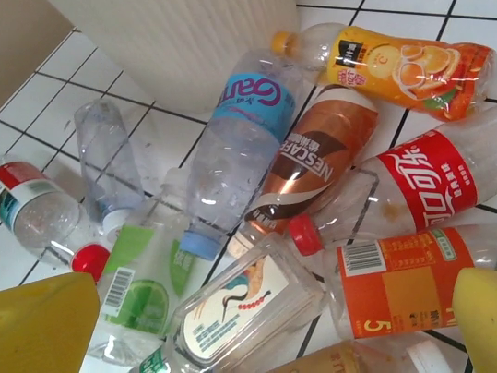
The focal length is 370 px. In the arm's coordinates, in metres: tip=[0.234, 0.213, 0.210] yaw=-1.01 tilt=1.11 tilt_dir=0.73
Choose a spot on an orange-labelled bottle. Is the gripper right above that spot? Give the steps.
Orange-labelled bottle: at (405, 280)
Going straight down, the gripper lands at: (356, 357)
Error right in the image ≈ 0.034 m
Error up in the image ≈ 0.038 m
Image right, in the arm's axes = (cos(yaw), sin(yaw)) = (cos(-1.01), sin(-1.01)) = (0.532, -0.847)
Image up, in the arm's axes = (-sin(yaw), cos(yaw)) = (0.847, 0.532)
Move = error right · image right + error up · image up = 0.034 · (0.532, -0.847) + 0.038 · (0.847, 0.532) = (0.050, -0.009) m
Goal = tip + move = (0.234, 0.213) + (0.050, -0.009) = (0.284, 0.204) m
Distance to move = √(0.050² + (-0.009)²) = 0.051 m
Lined up (within 0.02 m)? 0.051 ≥ 0.02, so no
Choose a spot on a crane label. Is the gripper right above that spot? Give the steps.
Crane label: at (248, 304)
Going straight down, the gripper lands at: (356, 357)
Error right in the image ≈ -0.063 m
Error up in the image ≈ 0.033 m
Image right, in the arm's axes = (cos(yaw), sin(yaw)) = (cos(-1.01), sin(-1.01)) = (0.532, -0.847)
Image up, in the arm's axes = (-sin(yaw), cos(yaw)) = (0.847, 0.532)
Move = error right · image right + error up · image up = -0.063 · (0.532, -0.847) + 0.033 · (0.847, 0.532) = (-0.006, 0.071) m
Goal = tip + move = (0.234, 0.213) + (-0.006, 0.071) = (0.228, 0.284) m
Distance to move = √((-0.006)² + 0.071²) = 0.071 m
Lined up (within 0.02 m)? 0.071 ≥ 0.02, so no
